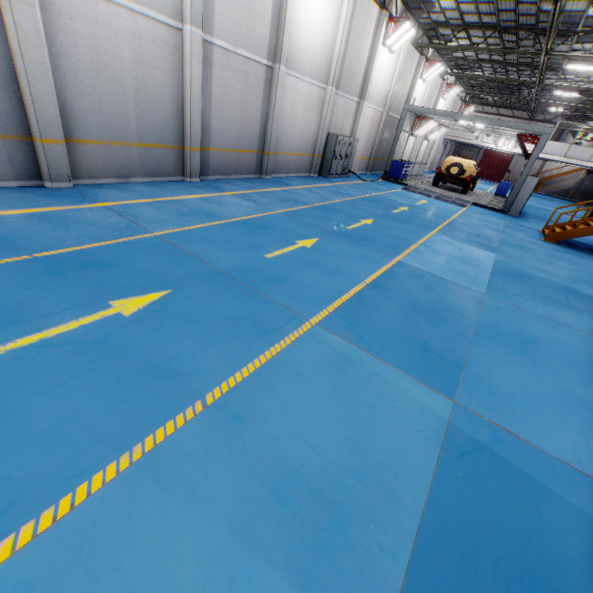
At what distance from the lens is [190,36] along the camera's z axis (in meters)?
8.27

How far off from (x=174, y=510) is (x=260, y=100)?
515 inches

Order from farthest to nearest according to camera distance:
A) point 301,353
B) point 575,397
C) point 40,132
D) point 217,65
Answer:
point 217,65 > point 40,132 > point 575,397 > point 301,353

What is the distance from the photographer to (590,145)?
37219mm

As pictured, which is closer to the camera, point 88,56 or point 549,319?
point 549,319

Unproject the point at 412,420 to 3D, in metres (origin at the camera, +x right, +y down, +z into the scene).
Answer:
(1.25, 1.33, 3.19)

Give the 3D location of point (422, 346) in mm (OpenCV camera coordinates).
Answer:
(1881, 737, 4410)

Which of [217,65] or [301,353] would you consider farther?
[217,65]

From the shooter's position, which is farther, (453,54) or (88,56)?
(453,54)

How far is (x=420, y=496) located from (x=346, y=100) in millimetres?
18551

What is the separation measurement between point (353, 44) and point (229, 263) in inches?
607

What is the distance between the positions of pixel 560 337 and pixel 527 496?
4.03 meters

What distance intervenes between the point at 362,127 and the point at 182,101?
13385 millimetres

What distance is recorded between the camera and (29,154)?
680 cm

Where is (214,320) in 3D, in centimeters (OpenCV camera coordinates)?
(-111, 32, 402)

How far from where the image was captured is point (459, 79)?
101 ft

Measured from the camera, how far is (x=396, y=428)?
3059 millimetres

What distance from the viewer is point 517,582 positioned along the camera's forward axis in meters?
2.12

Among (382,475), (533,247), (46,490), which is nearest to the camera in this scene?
(46,490)

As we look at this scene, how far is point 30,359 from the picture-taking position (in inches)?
116

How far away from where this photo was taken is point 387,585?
197 cm

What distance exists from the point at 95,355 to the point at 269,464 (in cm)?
216

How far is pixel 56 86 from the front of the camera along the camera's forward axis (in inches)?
263
